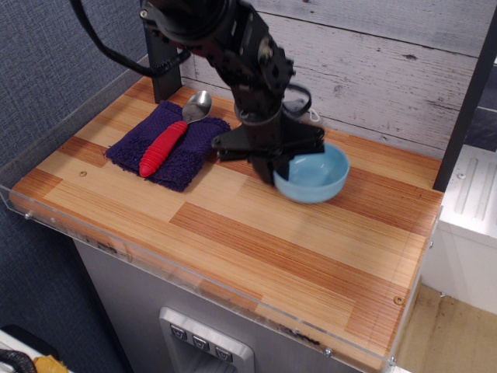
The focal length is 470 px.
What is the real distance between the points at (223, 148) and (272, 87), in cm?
10.1
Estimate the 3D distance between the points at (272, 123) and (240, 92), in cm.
4.5
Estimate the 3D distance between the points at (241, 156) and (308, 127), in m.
0.070
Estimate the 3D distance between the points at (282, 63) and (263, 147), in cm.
8.9
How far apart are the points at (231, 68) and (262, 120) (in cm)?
4.8
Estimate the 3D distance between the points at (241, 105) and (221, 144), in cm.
6.3
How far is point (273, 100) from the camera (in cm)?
38.0
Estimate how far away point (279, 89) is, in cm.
36.4
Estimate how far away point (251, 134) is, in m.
0.407
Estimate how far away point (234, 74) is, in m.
0.364
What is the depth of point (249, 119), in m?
0.383
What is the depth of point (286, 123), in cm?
42.9
